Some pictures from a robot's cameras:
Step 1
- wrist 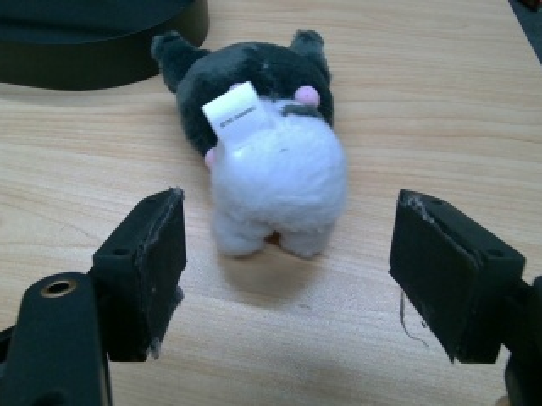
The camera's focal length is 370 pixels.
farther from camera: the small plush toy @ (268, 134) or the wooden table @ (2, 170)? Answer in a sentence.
That would be the wooden table.
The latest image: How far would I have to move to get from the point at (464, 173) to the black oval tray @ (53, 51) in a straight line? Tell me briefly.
Just about 22.6 cm.
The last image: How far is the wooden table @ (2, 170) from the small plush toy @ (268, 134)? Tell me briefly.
approx 14.5 cm
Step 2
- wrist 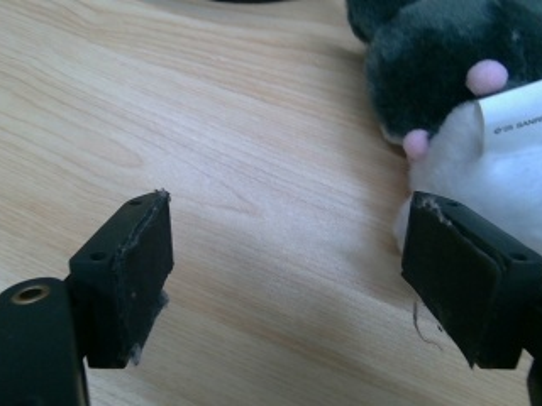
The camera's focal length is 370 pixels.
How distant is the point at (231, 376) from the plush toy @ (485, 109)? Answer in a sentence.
I get 10.4 cm.
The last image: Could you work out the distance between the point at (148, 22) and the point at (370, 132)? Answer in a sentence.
It's about 11.6 cm.
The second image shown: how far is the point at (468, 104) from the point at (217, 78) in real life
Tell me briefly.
Looks like 10.0 cm.
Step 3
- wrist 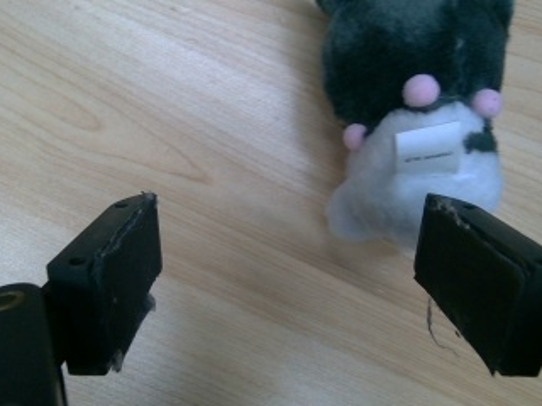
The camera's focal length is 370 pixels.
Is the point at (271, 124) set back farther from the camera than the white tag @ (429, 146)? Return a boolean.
True
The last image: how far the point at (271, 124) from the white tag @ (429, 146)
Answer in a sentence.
That's roughly 7.4 cm.
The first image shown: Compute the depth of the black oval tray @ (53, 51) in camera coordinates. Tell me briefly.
Close to 19.6 cm.
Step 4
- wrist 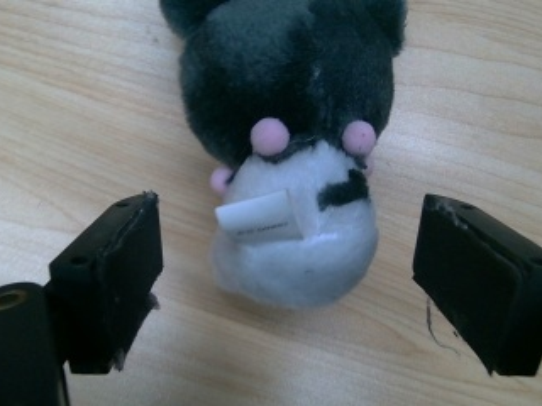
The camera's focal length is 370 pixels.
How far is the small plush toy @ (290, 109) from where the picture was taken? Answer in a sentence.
That's 10.1 cm.
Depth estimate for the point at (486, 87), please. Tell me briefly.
About 16.2 cm.
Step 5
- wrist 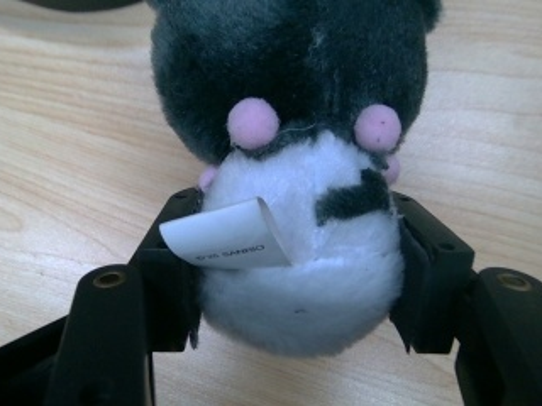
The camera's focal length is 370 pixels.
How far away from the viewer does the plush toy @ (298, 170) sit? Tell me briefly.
About 6.5 cm from the camera.
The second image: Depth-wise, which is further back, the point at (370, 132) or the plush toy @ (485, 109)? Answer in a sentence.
I'd go with the point at (370, 132).
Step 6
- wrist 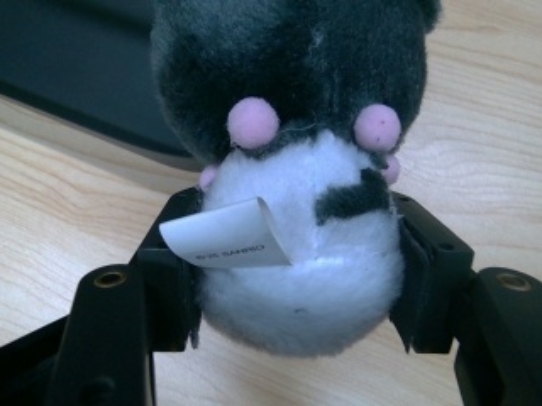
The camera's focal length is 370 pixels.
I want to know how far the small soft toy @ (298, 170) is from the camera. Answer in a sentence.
That's 6.4 cm.
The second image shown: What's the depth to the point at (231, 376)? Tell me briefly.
Close to 11.6 cm.
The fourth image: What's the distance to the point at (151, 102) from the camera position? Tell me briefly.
About 14.4 cm.
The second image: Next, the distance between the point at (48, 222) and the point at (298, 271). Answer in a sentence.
It's about 9.2 cm.
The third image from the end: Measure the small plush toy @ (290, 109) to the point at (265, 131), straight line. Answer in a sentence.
It's about 1.0 cm.
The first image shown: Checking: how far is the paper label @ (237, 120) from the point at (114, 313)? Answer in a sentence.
That's roughly 7.1 cm.
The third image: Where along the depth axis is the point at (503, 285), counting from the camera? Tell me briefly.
6.9 cm from the camera.
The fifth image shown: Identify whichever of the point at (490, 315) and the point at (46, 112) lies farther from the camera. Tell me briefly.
Farther: the point at (46, 112)
